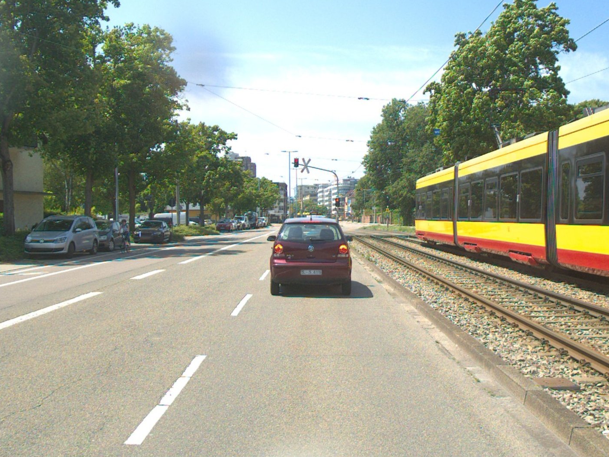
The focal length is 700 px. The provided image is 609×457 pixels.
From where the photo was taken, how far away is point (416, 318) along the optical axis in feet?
34.8

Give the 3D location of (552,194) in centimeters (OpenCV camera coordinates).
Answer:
(564, -73, 1573)

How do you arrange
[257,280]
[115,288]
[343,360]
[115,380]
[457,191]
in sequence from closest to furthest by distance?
[115,380] → [343,360] → [115,288] → [257,280] → [457,191]

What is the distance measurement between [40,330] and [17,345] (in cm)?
95

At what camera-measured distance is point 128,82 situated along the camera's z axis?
3998 cm

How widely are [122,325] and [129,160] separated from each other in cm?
4062

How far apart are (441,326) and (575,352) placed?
7.40ft

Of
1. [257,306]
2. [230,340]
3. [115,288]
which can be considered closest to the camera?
[230,340]

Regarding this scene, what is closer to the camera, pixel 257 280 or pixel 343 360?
pixel 343 360

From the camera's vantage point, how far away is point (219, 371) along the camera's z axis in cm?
706

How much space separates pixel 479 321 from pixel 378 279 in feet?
22.4

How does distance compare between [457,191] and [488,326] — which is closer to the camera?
[488,326]

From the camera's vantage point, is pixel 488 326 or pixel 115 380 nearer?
pixel 115 380

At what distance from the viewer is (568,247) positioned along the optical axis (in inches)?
587

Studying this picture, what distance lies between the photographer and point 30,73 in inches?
1127

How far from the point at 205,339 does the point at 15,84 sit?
74.4ft

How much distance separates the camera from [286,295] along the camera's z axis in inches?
533

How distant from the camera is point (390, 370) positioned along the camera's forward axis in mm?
7104

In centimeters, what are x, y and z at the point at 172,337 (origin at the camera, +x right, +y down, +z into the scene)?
(-168, 132, 897)

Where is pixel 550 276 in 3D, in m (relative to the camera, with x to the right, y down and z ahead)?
(6.18, 1.14, 17.34)

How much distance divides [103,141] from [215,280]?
88.4 feet

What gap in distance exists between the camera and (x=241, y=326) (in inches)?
389

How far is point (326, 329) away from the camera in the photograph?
31.3 ft
